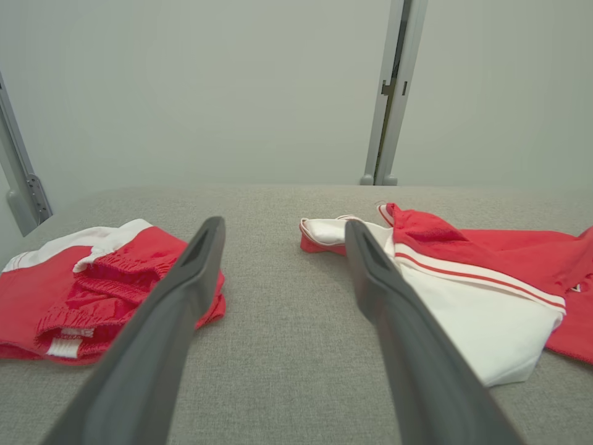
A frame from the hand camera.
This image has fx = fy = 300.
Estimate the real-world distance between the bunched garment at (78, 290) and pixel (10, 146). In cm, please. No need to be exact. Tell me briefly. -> The distance is about 82 centimeters.
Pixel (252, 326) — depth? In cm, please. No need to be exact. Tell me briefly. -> Looks like 25 centimeters.
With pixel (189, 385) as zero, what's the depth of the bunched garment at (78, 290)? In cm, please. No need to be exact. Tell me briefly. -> 4 centimeters behind.
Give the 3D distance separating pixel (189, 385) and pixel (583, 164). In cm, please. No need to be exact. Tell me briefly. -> approx 122 centimeters
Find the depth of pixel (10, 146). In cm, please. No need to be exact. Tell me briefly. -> It's about 74 centimeters away.
